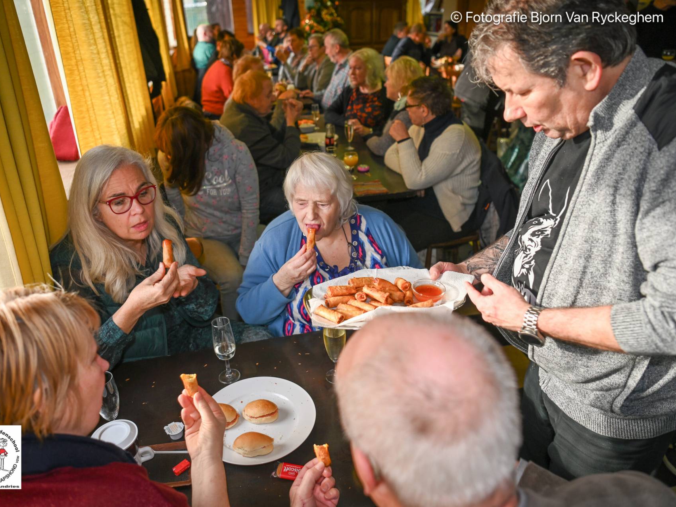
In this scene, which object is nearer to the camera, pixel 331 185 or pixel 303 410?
pixel 303 410

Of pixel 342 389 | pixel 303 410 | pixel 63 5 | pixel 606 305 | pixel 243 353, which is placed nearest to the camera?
pixel 342 389

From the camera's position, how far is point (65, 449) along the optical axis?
101cm

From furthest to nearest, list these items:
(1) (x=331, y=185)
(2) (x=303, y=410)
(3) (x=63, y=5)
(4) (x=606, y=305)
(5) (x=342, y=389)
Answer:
(3) (x=63, y=5) > (1) (x=331, y=185) > (2) (x=303, y=410) > (4) (x=606, y=305) > (5) (x=342, y=389)

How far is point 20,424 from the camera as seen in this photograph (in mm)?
975

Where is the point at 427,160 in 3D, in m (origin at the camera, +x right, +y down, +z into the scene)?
(0.75, -0.78, 3.89)

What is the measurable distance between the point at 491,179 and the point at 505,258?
2177 mm

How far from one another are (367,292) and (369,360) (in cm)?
122

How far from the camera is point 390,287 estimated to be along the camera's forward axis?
2.06m

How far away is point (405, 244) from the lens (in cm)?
262

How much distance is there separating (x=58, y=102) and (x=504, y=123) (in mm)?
6984

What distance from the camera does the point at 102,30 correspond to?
3538 mm

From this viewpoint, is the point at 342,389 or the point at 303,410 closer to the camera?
the point at 342,389

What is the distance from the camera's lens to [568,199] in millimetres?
1496

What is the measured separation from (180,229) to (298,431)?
1.50 m

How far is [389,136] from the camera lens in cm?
478

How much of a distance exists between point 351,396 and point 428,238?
3.30 m

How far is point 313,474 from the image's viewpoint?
1.26 meters

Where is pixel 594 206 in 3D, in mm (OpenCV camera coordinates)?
(718, -132, 1317)

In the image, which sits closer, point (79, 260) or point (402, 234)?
point (79, 260)

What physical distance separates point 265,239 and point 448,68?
8.08 m

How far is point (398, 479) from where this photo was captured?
759mm

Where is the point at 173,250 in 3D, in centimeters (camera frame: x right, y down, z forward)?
(-86, -2, 239)
